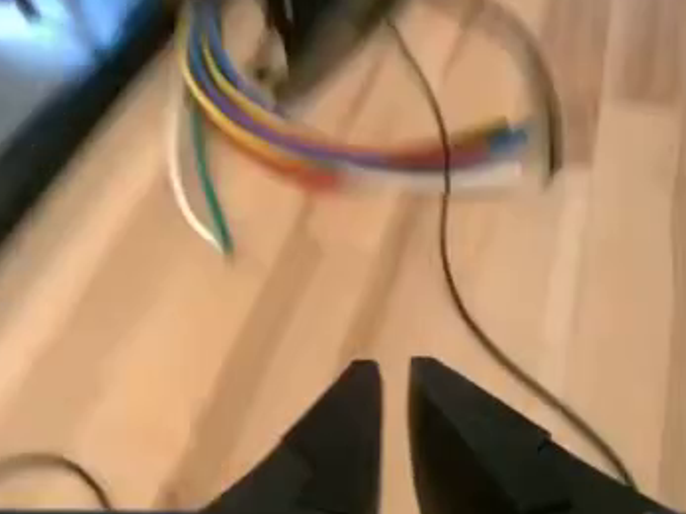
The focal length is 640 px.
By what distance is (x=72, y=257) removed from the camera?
0.315 meters

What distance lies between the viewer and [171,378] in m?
0.264

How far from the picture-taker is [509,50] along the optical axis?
0.394m

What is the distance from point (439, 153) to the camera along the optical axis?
320 mm

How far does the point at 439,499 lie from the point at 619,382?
0.622ft

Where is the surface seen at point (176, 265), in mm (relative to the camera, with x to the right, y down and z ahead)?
(-80, 4, 306)

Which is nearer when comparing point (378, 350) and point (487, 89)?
point (378, 350)

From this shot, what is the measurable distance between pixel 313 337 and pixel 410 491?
77 millimetres

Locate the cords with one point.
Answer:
(481, 335)

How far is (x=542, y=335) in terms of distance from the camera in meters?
0.261

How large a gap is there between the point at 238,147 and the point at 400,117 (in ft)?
0.301

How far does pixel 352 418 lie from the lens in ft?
0.257

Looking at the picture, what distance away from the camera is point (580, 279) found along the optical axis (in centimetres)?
27.8

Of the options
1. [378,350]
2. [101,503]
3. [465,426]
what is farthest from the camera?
[378,350]

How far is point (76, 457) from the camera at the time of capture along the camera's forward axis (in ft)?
0.796

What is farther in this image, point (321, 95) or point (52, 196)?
point (321, 95)

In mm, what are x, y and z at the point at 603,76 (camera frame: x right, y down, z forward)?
(147, -102, 368)

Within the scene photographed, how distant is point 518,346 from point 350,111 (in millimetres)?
177
